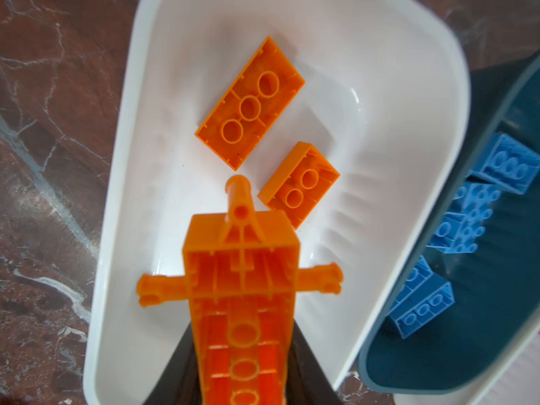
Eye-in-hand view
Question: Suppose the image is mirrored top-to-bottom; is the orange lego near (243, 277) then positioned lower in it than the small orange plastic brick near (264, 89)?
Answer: no

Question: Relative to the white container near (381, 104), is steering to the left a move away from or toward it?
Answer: away from

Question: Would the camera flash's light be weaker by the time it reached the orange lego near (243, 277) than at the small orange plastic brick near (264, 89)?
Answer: no

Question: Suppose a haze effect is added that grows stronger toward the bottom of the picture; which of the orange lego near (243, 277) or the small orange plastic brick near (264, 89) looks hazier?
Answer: the orange lego

